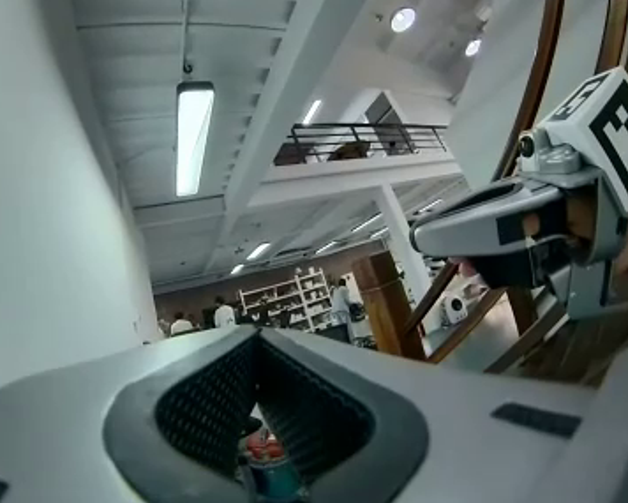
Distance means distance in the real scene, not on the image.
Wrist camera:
Q: Please determine how far apart pixel (376,189) and pixel (362,55) are. A rough figure will do.
A: around 262 centimeters
Q: Please compute the straight-line distance between pixel (334,75) and pixel (475,140). A rough figure will do.
A: around 323 centimeters
Q: Tell me how far into the scene pixel (376,189) sits, measured from the camera. A rough figure will do.
A: around 431 centimeters
Q: Which is the more distant of pixel (362,55) and pixel (475,140)?
A: pixel (362,55)
Q: What's the z-distance of pixel (297,76) from the camera? A rough figure will do.
A: around 139 centimeters
